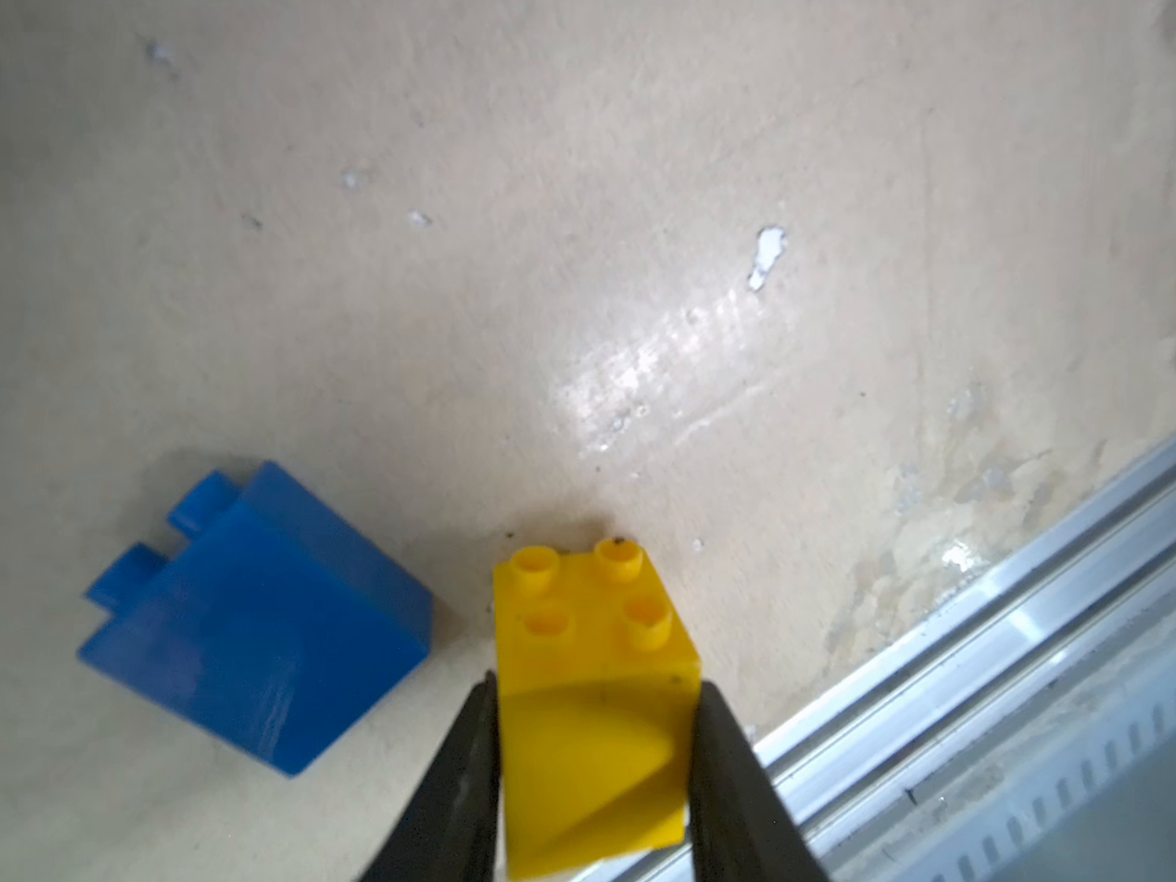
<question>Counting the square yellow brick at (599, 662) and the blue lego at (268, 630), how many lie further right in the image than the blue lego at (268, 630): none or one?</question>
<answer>one</answer>
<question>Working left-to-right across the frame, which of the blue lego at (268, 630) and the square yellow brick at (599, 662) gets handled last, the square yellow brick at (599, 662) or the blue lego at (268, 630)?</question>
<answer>the square yellow brick</answer>
